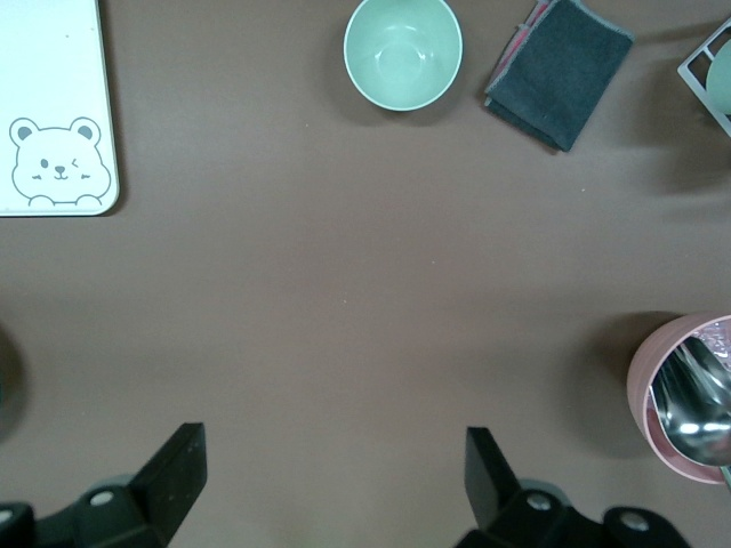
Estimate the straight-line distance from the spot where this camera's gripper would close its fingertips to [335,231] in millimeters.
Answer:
382

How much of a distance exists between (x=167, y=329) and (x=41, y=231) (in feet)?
0.62

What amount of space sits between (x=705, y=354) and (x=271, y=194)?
1.768 feet

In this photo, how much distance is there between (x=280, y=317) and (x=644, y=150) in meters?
0.47

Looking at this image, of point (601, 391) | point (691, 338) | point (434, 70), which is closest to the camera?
point (434, 70)

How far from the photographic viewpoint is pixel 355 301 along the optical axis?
543 mm

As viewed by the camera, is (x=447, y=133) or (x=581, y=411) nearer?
(x=447, y=133)

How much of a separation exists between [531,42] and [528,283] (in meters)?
0.27

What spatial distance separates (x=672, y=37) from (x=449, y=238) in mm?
329

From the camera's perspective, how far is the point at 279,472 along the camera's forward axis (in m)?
0.59

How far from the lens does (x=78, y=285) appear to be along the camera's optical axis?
0.54m

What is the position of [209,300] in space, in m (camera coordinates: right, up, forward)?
(-0.196, -0.031, 0.544)

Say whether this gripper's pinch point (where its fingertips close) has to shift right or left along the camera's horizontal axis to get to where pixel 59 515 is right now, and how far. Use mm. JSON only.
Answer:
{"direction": "left", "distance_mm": 64}

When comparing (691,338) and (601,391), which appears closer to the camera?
(691,338)

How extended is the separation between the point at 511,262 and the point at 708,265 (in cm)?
24.2

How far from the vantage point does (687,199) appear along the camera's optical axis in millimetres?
519

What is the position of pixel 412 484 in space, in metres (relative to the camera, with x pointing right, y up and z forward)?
(0.060, -0.280, 0.589)

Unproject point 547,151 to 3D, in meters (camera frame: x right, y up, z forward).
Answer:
(0.208, 0.144, 0.509)

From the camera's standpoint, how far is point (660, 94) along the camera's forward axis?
0.50 m

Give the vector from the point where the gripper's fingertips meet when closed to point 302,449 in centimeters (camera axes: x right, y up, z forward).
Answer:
(-7.6, -16.9, 41.7)

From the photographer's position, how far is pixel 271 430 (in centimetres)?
57.6

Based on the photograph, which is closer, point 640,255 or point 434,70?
point 434,70

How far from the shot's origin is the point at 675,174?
513 millimetres

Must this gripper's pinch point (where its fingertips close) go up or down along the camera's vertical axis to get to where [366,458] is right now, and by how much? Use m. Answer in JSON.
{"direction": "down", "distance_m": 0.182}

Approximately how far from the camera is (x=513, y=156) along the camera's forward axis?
0.51 metres

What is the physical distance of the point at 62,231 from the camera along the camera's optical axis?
0.53 metres

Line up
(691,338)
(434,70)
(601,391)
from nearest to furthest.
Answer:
(434,70)
(691,338)
(601,391)
